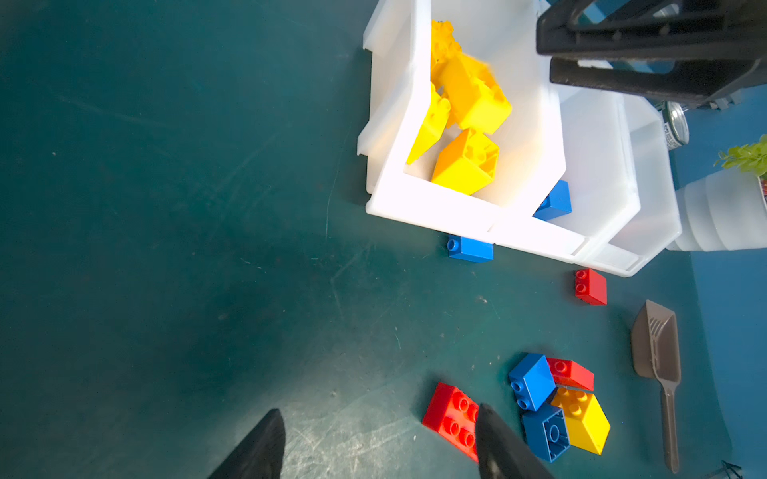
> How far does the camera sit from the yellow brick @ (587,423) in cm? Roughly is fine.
24
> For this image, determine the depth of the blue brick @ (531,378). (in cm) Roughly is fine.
23
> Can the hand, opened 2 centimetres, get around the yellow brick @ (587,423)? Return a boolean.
false
